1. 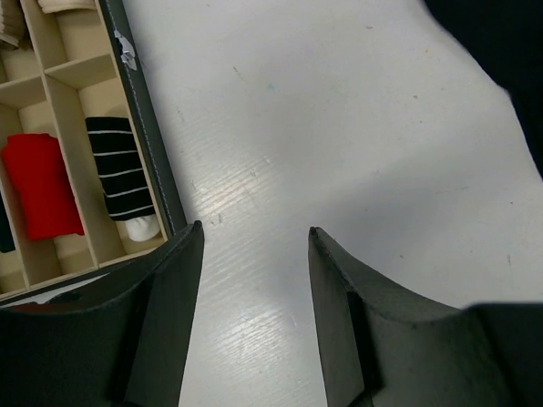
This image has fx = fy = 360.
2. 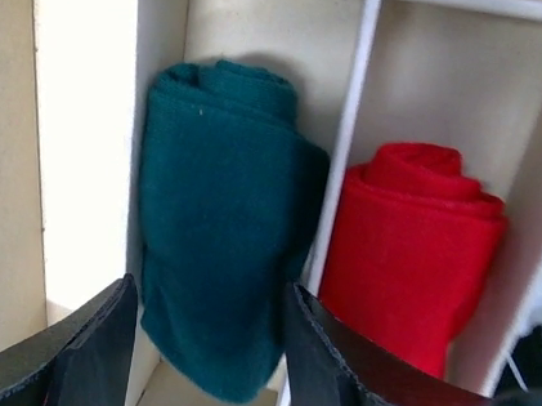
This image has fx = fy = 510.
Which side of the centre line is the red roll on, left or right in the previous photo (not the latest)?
left

